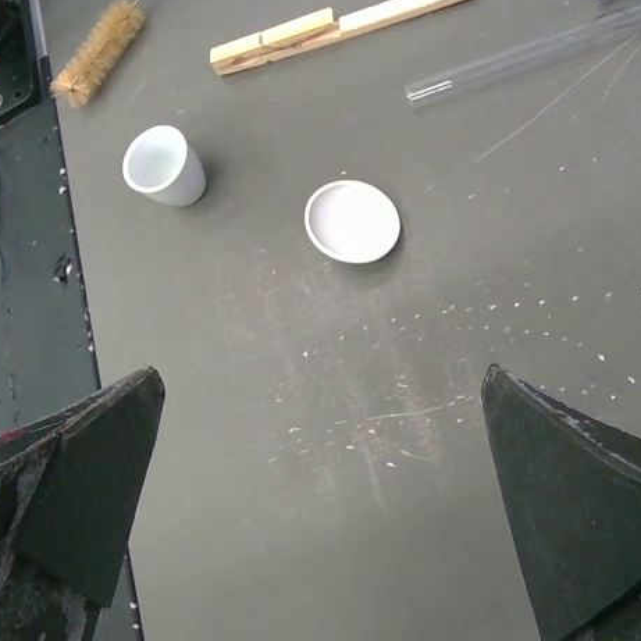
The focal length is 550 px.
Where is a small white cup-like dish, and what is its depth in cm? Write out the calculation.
Position in the image: (160, 167)
Opposite edges: (129, 146), (205, 184)
Apparent span = sqrt((205 - 129)^2 + (184 - 146)^2) = 85 px
Physical span: about 5.1 cm
Distance = focal length * physical span / apparent span = 550 * 5.1 / 85 = 33.0 cm
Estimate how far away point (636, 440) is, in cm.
9.7
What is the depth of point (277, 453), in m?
0.291
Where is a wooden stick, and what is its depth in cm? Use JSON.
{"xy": [309, 32], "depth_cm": 35.1}
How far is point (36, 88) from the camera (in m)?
0.440
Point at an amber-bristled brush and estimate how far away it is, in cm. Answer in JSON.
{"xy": [120, 22], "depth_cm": 41.3}
